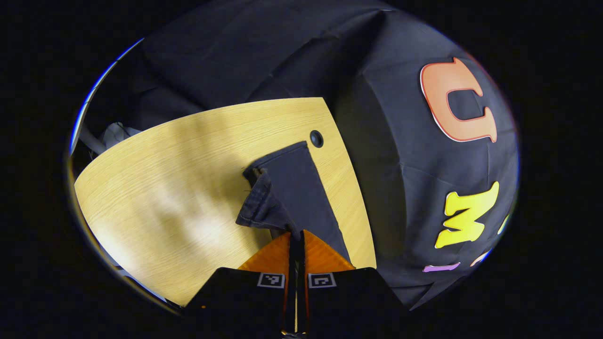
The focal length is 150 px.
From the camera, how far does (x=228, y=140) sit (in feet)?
0.827

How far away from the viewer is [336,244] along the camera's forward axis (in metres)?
0.408

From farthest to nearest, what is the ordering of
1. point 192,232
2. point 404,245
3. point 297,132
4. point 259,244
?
point 404,245 → point 297,132 → point 259,244 → point 192,232

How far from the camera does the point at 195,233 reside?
0.180 meters

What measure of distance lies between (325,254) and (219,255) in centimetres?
21.2

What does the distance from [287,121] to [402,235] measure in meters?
0.664

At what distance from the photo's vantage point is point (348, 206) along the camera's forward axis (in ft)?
1.644

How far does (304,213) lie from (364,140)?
349 mm

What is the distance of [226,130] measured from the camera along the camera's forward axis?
25.1cm

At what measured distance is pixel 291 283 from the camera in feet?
0.201

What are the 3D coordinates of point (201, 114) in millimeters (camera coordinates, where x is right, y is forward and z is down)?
(-183, 215, -121)

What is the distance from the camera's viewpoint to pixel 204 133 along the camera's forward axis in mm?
219

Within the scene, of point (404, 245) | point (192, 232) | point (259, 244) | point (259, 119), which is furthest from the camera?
point (404, 245)

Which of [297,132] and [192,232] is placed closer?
[192,232]

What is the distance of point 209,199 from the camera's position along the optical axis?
0.213 metres

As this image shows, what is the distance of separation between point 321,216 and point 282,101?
368 mm

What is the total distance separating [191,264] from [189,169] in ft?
0.606

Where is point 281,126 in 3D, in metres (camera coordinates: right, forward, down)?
(-0.046, 0.347, -0.126)

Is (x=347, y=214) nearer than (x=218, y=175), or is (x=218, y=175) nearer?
(x=218, y=175)

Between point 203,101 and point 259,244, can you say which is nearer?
point 259,244

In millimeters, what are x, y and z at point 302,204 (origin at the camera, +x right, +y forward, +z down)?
(4, 345, 85)

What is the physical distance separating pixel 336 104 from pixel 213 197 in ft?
1.693

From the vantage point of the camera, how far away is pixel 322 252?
3.81 inches
